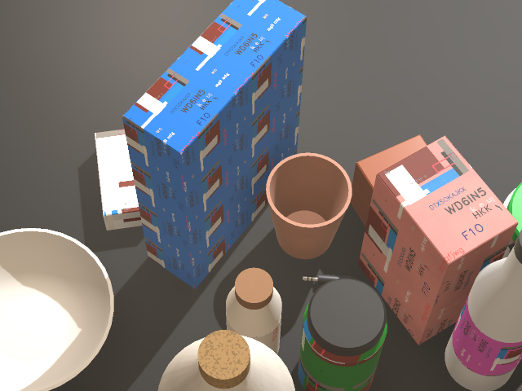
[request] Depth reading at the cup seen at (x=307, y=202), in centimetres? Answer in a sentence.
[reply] Its depth is about 100.5 cm.
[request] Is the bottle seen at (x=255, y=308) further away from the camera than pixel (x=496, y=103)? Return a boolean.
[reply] false
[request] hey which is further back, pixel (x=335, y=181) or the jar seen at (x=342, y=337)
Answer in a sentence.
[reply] It's pixel (x=335, y=181).
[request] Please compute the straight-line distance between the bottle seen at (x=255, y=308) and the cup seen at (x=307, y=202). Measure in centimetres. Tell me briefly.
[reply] About 18.5 cm.
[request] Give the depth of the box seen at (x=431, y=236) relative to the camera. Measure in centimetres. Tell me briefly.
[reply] Maybe 82.3 cm.
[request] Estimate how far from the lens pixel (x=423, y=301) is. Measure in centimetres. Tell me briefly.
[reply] Somewhere near 89.3 cm.
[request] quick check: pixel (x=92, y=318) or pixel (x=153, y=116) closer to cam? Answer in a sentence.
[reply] The nearer one is pixel (x=153, y=116).
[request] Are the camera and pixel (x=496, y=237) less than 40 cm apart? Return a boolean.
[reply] false
